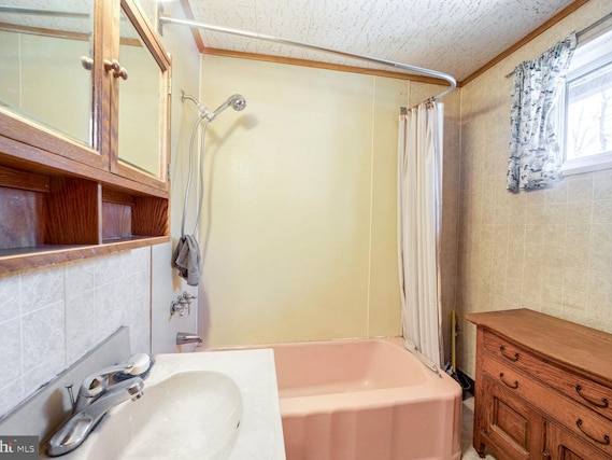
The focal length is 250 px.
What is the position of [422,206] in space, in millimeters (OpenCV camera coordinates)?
(798, -161, 1713)

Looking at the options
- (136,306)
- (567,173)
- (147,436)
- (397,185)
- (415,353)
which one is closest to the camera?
(147,436)

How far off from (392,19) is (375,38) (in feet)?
0.56

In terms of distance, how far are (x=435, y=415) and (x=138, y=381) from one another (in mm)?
1328

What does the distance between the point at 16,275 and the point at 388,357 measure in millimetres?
1955

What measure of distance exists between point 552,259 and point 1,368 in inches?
84.2

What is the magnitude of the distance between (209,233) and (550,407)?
1958mm

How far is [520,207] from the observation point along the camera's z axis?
1547 millimetres

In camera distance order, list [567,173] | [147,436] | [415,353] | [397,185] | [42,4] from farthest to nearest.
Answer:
[397,185] → [415,353] → [567,173] → [147,436] → [42,4]

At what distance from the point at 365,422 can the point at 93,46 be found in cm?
158

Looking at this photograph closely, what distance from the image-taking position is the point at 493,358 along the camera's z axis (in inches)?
49.0

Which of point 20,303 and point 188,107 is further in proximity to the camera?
point 188,107

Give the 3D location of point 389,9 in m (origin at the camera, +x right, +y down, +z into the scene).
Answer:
(0.46, -1.21, 1.38)

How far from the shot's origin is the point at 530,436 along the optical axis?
3.50 feet

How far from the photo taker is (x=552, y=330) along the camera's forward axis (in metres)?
1.18

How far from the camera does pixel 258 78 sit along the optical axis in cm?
180

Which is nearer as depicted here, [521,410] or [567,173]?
[521,410]

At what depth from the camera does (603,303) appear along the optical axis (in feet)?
3.78

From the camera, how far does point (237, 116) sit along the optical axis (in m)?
1.77

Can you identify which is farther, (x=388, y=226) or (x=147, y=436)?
(x=388, y=226)

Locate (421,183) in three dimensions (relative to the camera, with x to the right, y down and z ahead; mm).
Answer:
(798, -319, 1730)

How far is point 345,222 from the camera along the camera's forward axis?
194 centimetres

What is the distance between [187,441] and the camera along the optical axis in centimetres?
72
